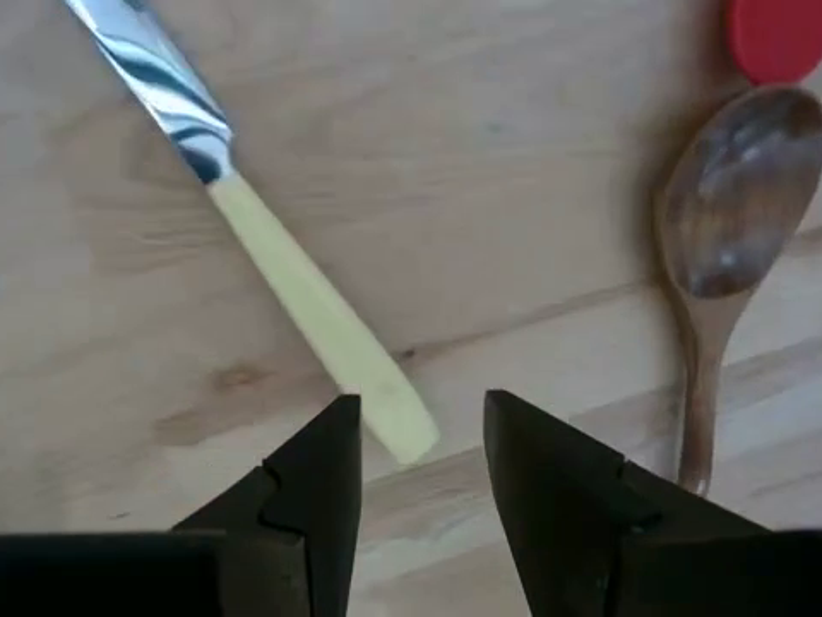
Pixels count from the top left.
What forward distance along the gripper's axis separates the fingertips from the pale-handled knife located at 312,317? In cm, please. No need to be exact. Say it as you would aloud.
Six centimetres.
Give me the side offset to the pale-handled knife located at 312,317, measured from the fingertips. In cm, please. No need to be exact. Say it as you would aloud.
Left three centimetres.
